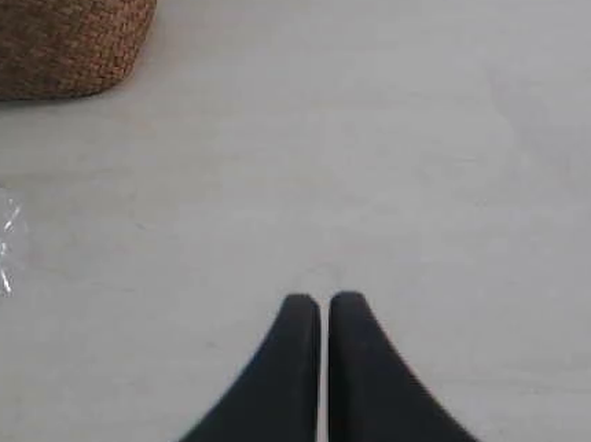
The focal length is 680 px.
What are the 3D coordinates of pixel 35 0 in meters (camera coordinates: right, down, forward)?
(-0.162, -0.138, 0.424)

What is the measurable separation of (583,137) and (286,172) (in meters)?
0.182

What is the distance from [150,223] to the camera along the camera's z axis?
38.4 cm

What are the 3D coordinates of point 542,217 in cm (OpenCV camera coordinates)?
(13.1, -0.2, 35.6)

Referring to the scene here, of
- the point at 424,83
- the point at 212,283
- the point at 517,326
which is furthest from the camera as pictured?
the point at 424,83

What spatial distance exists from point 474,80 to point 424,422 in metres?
0.419

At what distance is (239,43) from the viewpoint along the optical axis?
0.538 meters

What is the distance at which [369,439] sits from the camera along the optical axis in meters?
0.075

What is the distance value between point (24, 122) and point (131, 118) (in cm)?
7.5

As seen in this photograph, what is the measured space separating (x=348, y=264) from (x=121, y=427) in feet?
0.417

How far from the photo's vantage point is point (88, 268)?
1.190 ft

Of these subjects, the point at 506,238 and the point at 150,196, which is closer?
the point at 506,238

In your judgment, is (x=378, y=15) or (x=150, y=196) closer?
(x=150, y=196)

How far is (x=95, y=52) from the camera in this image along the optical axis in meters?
0.464

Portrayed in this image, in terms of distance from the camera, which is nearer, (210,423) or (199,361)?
(210,423)

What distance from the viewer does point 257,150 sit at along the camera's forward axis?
1.398 feet

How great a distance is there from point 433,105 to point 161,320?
0.753ft

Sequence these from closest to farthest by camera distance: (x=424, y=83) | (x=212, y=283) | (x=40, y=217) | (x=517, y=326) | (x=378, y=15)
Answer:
1. (x=517, y=326)
2. (x=212, y=283)
3. (x=40, y=217)
4. (x=424, y=83)
5. (x=378, y=15)

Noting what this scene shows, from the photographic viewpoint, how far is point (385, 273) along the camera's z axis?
13.29 inches

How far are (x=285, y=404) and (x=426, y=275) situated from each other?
260 mm

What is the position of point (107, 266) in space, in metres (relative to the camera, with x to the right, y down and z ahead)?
(-0.097, 0.023, 0.362)

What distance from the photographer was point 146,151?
1.432ft

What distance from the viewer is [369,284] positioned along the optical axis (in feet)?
1.094
